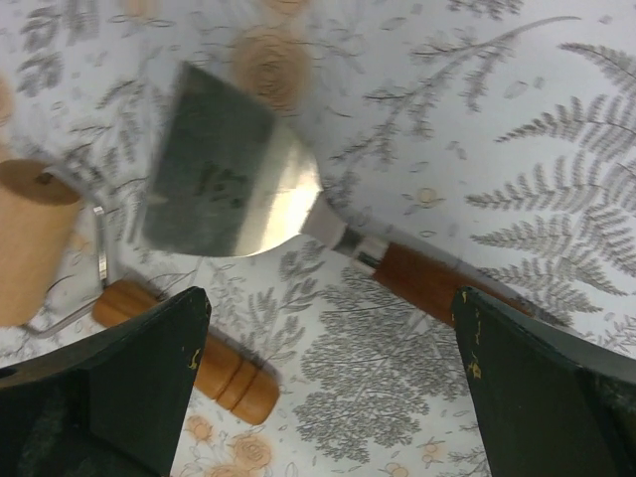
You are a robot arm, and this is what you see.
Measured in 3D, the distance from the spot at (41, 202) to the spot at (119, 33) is 9.1 centimetres.
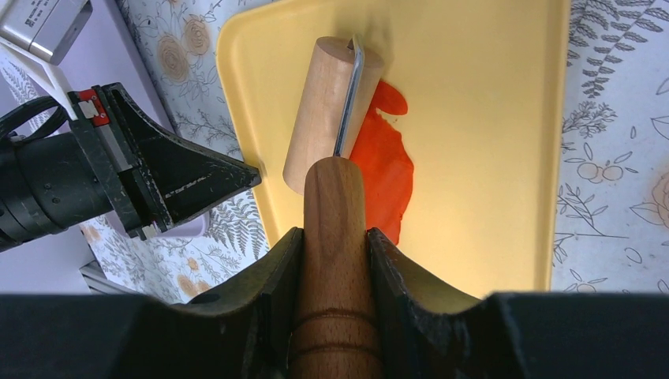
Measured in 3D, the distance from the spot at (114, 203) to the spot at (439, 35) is 21.3 centimetres.
